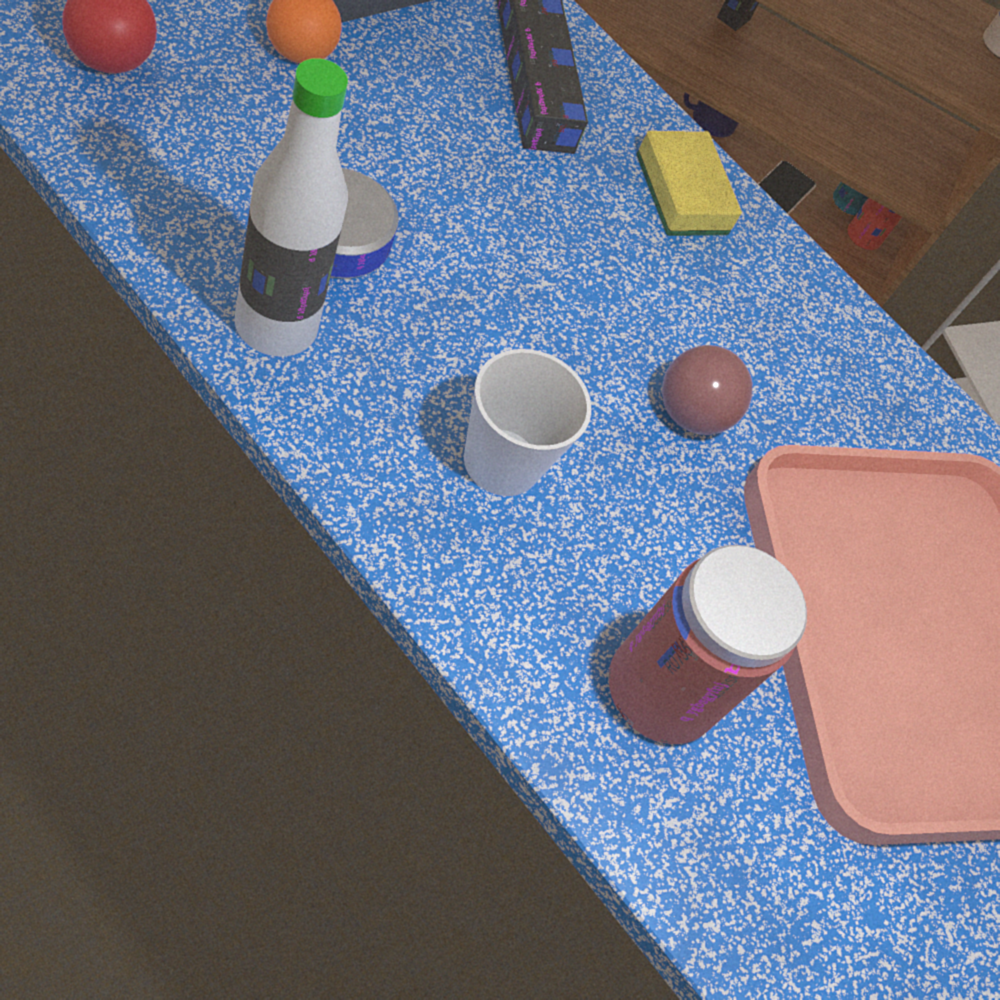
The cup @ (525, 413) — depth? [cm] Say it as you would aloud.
Ninety-one centimetres.
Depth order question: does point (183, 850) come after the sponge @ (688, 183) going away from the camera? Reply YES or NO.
YES.
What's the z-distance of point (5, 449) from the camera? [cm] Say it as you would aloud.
One hundred eighty-seven centimetres.
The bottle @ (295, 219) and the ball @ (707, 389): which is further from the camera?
The ball.
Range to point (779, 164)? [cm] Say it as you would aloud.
Two hundred twenty-nine centimetres.
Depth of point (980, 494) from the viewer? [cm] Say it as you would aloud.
One hundred two centimetres.
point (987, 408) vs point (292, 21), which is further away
Point (987, 408).
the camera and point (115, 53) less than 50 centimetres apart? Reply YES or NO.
NO.
